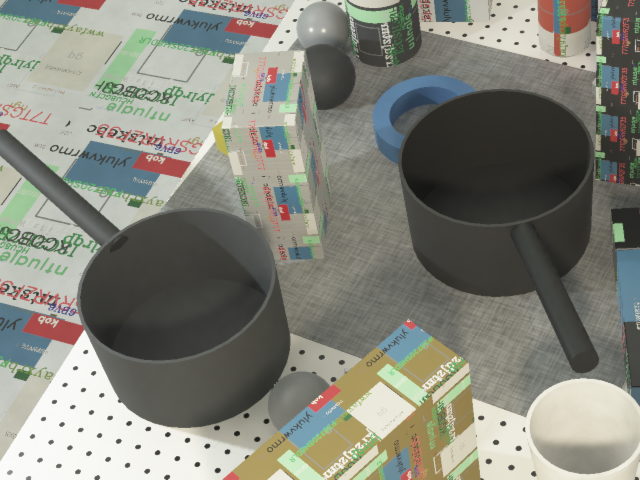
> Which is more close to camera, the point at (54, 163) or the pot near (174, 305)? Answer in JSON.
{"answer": "pot near (174, 305)"}
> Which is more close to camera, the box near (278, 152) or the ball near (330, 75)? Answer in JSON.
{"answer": "box"}
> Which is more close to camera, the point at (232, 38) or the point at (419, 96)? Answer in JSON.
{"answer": "point at (419, 96)"}
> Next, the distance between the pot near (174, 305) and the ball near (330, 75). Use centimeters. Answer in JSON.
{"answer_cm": 28}
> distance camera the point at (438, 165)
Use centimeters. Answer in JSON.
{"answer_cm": 131}
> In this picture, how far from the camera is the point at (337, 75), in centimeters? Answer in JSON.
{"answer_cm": 137}
